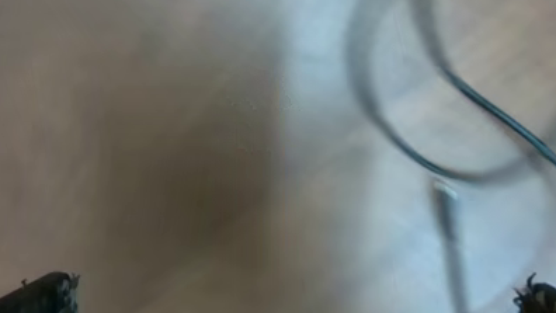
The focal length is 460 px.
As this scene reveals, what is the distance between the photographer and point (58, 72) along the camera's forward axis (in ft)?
0.881

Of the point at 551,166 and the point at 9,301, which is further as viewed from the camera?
the point at 551,166

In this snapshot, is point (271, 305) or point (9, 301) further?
point (271, 305)

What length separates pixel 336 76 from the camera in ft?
0.876

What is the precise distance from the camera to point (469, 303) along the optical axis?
0.297 metres

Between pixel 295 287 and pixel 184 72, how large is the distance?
150 millimetres

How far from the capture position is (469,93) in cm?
26.8

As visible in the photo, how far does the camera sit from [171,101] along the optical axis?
0.271 meters

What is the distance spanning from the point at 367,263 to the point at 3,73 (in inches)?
9.66

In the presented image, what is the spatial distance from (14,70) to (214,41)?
0.381 feet

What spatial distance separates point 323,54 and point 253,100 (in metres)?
0.049

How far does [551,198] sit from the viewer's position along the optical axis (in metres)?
0.281

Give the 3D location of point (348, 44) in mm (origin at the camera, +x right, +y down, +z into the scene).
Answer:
(42, -66, 263)

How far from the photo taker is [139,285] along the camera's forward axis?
0.295 meters

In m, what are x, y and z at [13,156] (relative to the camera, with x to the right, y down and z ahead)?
(-0.157, 0.000, 0.279)

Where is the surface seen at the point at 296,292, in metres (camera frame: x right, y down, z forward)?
(0.013, 0.087, 0.296)

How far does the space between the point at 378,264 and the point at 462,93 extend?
4.70 inches

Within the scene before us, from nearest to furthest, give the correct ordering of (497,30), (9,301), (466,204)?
(9,301) < (497,30) < (466,204)

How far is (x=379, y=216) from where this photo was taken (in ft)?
0.934

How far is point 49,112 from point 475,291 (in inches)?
11.32

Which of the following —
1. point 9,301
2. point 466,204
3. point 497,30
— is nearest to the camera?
point 9,301

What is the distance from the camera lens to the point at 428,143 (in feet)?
0.901

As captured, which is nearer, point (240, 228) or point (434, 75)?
point (434, 75)
